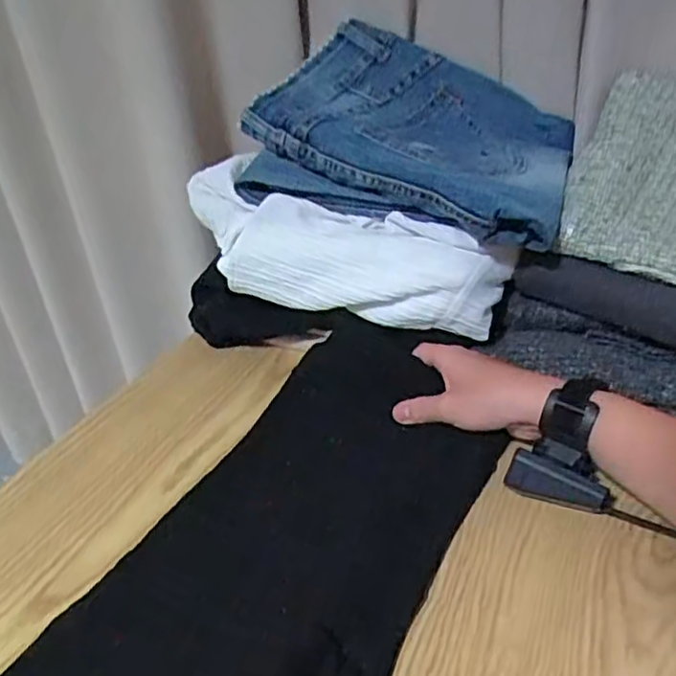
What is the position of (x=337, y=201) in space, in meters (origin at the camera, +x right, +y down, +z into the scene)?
(0.000, -0.127, 0.607)

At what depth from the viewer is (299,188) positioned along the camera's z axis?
0.62 metres

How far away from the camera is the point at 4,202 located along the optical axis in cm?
92.4

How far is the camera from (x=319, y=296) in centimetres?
59.2

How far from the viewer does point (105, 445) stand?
0.56 m

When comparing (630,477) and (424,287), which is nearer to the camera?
(630,477)

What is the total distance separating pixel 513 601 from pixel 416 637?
0.234ft

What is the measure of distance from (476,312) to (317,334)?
0.568 ft

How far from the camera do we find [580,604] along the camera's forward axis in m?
0.43

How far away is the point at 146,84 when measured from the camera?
75.4 centimetres

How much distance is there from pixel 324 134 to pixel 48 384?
0.78 meters

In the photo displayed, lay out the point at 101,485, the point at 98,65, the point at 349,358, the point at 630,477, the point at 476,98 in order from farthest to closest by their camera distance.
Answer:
1. the point at 98,65
2. the point at 476,98
3. the point at 349,358
4. the point at 101,485
5. the point at 630,477

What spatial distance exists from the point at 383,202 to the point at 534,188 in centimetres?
13.4

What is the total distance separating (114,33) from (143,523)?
53.3cm

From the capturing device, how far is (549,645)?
410mm

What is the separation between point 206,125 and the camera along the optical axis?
30.69 inches

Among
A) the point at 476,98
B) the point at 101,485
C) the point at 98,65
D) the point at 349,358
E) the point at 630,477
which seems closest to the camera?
the point at 630,477

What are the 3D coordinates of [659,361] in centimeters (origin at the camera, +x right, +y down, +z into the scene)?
(26.3, 1.9, 53.6)

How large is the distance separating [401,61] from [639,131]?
0.774 ft

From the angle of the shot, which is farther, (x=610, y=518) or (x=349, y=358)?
(x=349, y=358)

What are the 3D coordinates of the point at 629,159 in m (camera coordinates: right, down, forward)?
(0.257, -0.158, 0.577)

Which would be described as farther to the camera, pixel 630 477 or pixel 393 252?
pixel 393 252

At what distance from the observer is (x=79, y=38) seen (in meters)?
0.73
